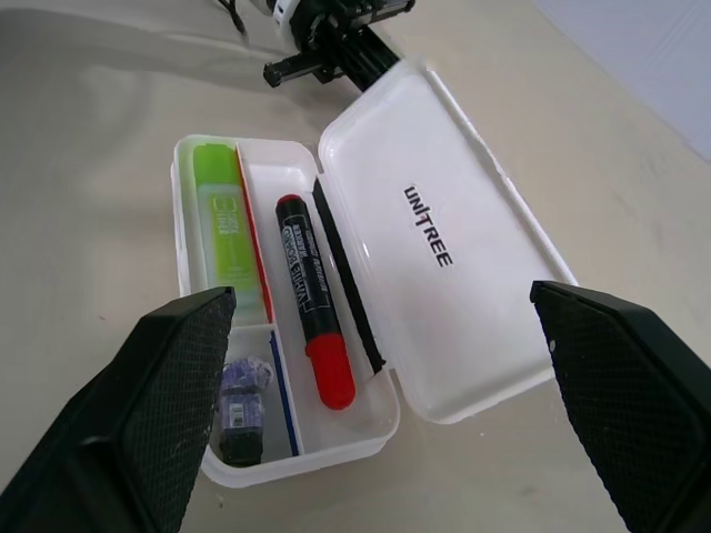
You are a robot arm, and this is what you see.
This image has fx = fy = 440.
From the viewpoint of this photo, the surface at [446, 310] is 20.4 centimetres away.
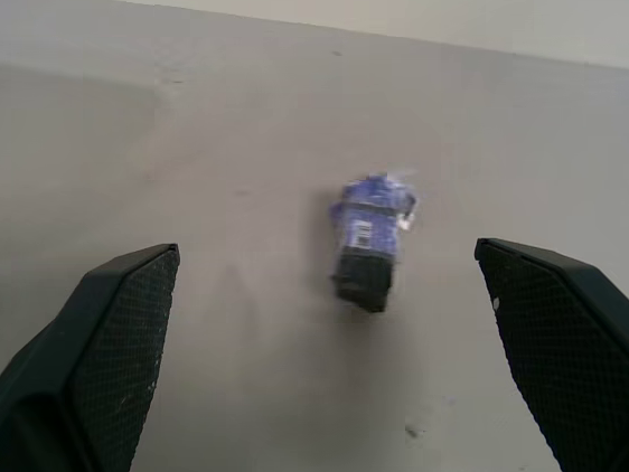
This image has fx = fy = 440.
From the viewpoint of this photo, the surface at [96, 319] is 6.2 centimetres away.
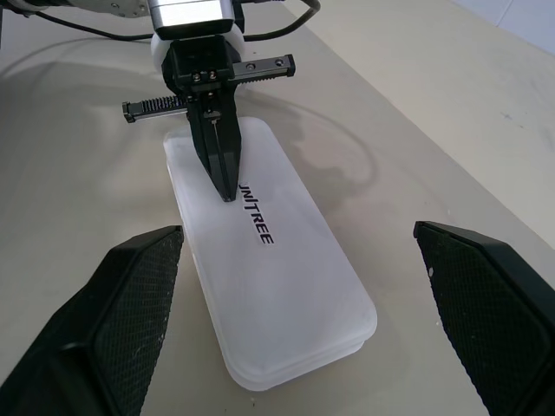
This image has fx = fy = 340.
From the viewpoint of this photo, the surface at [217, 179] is 22.0 centimetres away.
